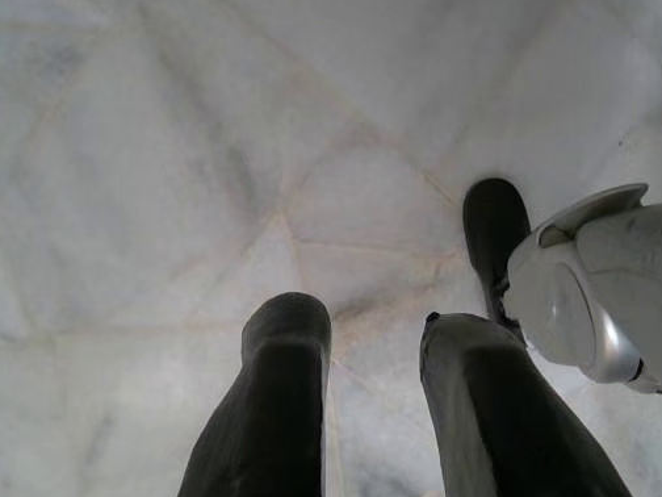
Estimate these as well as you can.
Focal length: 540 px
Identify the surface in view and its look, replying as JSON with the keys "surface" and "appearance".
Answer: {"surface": "floor", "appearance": "pale grey and marble-like, with darker streaks and thin tan lines"}
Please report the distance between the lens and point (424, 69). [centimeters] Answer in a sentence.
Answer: The z-distance from the camera to point (424, 69) is 62.9 cm.
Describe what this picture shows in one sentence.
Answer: Two dark gripper fingers reach in from the bottom edge over a pale, veined stone-like floor, with a silvery-white mechanical part and a rounded black piece at the right.
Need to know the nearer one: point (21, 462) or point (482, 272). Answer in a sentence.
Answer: The nearer to the camera, of point (21, 462) and point (482, 272), is point (482, 272).
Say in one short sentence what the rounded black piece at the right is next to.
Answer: The rounded black piece is next to a silvery-white mechanical part.
